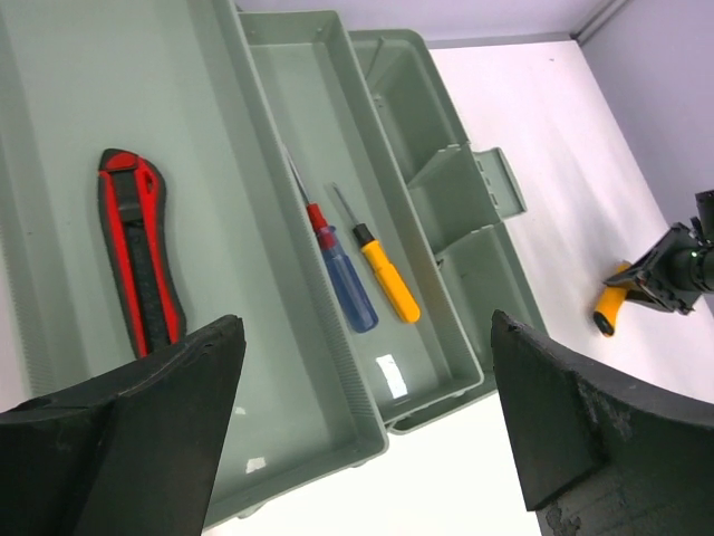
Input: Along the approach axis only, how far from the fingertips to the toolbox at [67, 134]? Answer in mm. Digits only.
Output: 167
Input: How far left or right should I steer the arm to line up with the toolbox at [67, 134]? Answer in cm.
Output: left 19.7
